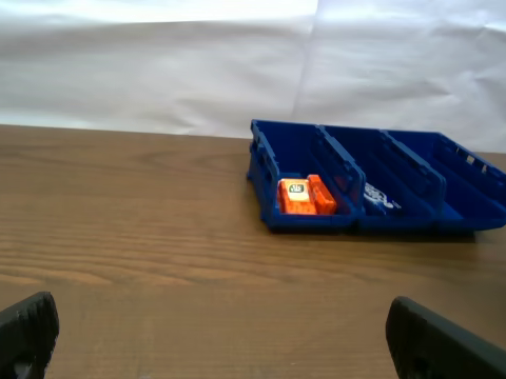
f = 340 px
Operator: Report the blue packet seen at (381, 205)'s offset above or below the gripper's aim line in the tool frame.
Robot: 5.2 inches down
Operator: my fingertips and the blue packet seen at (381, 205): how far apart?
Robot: 15.2 inches
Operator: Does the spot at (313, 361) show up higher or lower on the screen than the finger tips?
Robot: lower
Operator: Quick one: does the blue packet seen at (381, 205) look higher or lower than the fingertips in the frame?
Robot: higher
